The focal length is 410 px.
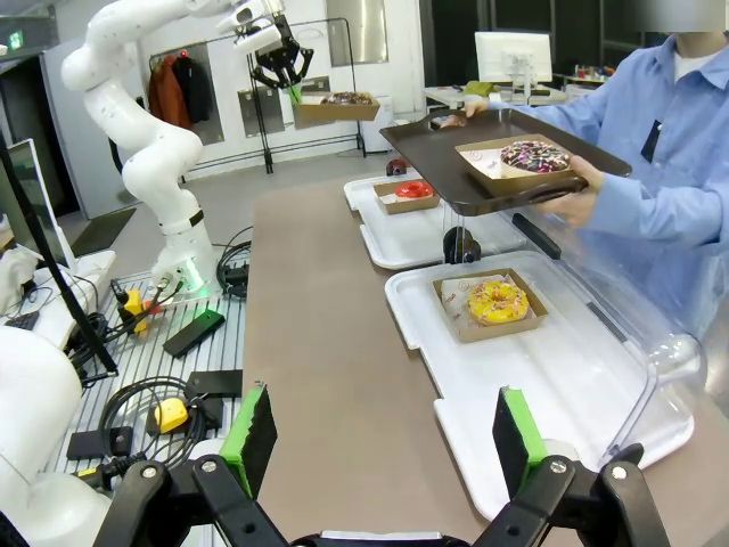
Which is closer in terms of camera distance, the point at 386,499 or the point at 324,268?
the point at 386,499

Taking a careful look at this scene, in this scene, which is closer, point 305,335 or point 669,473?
point 669,473

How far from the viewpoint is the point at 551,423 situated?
1.458 feet

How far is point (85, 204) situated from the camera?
12.072ft

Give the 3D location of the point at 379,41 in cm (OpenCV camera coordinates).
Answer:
(13.9, -238.3, 361.0)

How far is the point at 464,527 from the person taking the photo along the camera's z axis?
0.363 m

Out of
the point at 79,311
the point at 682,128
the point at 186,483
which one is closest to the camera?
the point at 186,483

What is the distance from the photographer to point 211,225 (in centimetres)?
300.4

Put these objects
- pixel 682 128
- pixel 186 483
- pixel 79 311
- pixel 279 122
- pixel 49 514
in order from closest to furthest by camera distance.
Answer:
1. pixel 186 483
2. pixel 49 514
3. pixel 682 128
4. pixel 79 311
5. pixel 279 122

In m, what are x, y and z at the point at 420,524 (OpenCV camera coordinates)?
(0.056, 0.247, 0.371)

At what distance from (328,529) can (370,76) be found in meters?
4.152

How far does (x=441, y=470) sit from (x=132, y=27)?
38.04 inches

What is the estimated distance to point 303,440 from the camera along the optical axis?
18.70 inches

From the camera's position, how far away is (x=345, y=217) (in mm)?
971

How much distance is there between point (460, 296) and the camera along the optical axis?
0.654 m

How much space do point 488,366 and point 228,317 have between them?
0.629 metres

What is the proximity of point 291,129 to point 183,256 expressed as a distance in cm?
346.3

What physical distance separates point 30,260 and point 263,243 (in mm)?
818

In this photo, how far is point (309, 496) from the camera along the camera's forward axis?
411 millimetres

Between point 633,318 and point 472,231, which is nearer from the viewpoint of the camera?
point 633,318

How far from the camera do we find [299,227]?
3.143 ft

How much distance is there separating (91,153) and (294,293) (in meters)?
4.015

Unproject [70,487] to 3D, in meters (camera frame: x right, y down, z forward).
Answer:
(-0.305, 0.211, 0.310)
